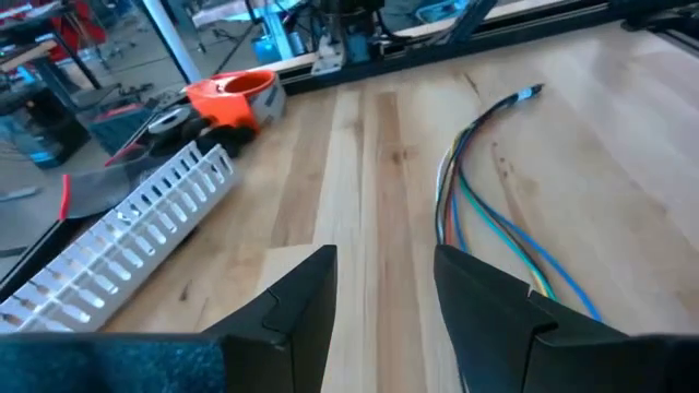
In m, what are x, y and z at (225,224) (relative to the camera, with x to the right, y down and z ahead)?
(-0.132, 0.026, 0.371)

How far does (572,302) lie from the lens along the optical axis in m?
0.220

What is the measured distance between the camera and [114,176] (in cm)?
47.3

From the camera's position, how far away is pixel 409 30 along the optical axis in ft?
2.044

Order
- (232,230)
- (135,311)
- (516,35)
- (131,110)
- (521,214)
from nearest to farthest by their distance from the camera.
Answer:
(521,214), (135,311), (232,230), (516,35), (131,110)

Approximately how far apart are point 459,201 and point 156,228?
0.915 ft

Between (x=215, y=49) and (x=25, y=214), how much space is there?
2629 millimetres

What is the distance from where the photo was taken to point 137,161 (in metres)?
0.492

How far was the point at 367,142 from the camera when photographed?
1.365 ft

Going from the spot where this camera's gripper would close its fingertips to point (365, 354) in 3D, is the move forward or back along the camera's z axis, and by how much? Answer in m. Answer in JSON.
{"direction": "forward", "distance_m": 0.121}

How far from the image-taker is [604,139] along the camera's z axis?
1.047ft

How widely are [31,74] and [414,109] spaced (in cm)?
455.7

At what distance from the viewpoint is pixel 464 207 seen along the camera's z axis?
0.991 ft

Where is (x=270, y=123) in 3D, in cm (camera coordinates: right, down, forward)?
(-11.9, -11.0, 51.7)

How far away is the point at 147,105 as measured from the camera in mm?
2635

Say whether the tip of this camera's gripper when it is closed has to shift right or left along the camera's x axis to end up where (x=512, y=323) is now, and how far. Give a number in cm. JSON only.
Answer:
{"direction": "right", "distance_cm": 1.9}

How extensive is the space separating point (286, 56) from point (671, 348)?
2.552 meters

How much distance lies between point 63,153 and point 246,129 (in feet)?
12.611

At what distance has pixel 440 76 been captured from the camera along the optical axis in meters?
0.491

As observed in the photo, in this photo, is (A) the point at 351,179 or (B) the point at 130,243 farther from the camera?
(A) the point at 351,179

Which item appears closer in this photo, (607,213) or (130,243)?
(607,213)

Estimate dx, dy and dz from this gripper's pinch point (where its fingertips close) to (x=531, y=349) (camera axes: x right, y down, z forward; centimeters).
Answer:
(2.0, 0.6, -5.1)

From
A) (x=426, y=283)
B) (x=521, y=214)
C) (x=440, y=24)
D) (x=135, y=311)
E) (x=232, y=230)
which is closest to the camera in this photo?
(x=426, y=283)

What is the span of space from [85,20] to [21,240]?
10.625 ft

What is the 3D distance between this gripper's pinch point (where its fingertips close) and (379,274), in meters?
0.169

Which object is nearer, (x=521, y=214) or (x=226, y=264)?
(x=521, y=214)

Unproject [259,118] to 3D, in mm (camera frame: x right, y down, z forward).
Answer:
(-131, -114, 501)
